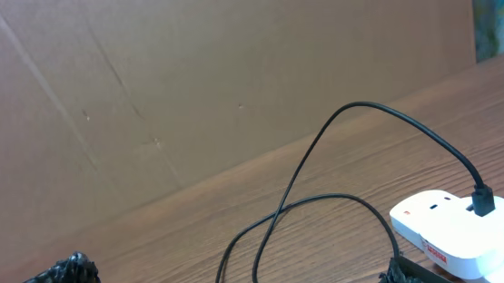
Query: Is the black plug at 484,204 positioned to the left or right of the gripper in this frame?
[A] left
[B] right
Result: [B] right
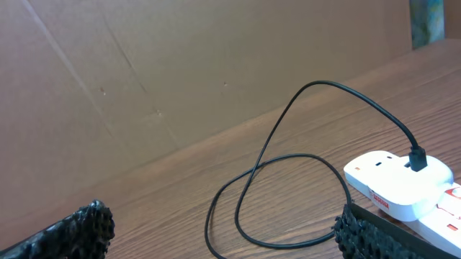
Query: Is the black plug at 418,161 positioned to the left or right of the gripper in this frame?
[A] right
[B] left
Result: [A] right
